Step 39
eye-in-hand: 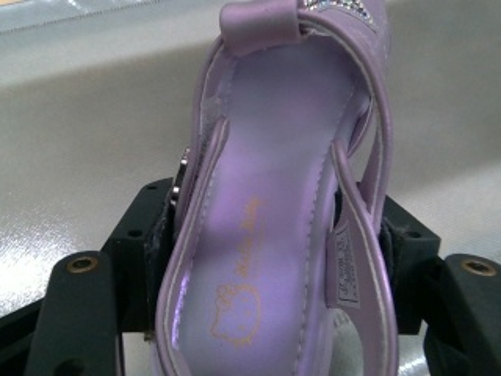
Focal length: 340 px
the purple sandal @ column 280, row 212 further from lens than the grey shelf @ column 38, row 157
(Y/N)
N
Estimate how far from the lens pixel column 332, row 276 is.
It's about 3.3 inches away.
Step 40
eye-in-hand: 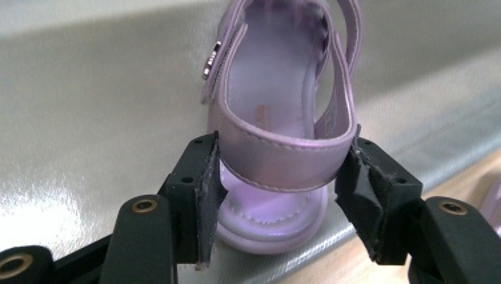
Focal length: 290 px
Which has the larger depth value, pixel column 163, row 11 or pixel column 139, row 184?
The farther one is pixel column 163, row 11.
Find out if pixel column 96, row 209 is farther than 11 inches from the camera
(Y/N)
N
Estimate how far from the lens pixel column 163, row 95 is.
Maybe 6.8 inches.
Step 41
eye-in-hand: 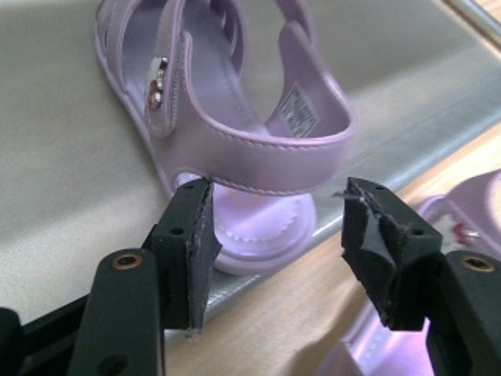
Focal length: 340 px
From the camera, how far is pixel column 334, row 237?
Somewhere near 6.3 inches.
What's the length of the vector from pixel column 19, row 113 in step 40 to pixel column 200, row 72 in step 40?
Approximately 4.0 inches.
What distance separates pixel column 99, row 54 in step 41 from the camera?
6.9 inches.
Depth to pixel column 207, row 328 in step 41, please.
Around 5.2 inches.
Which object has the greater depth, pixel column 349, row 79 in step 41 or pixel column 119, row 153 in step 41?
Pixel column 349, row 79 in step 41 sits farther back.
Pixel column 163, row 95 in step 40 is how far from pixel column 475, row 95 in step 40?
The distance is about 8.0 inches.
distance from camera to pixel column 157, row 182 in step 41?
It's 6.0 inches away.
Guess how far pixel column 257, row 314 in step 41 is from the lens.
Estimated at 5.4 inches.
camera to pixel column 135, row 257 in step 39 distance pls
2.9 inches from the camera.
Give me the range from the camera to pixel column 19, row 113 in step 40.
Somewhere near 6.3 inches.
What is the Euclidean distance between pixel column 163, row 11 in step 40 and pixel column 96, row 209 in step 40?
Straight line: 5.8 inches.
